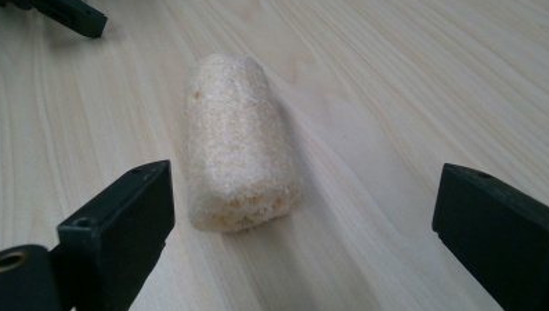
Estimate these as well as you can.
- Ranking the spot at pixel column 534, row 40 and the roll at pixel column 239, row 152 by distance from the camera, which comes out farther?
- The spot at pixel column 534, row 40
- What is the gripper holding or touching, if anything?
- The gripper doesn't appear to be holding anything, as its fingers are open and apart.
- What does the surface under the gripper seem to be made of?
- It seems to be made of light wood or a wood-look material.
- What depth would a depth sensor at the camera report for the spot at pixel column 42, row 199? Round it. Say it as you would aloud.
- Seven inches
- How far does the spot at pixel column 541, row 245 lie from the point of view of this shot? Round it. Say it as you would aloud.
- Two inches
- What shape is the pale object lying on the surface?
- It is roughly a cylinder with slightly rounded edges.
- Estimate the true distance between the spot at pixel column 42, row 199 and the roll at pixel column 239, row 152. Round it. Say it as you would aloud.
- Five inches
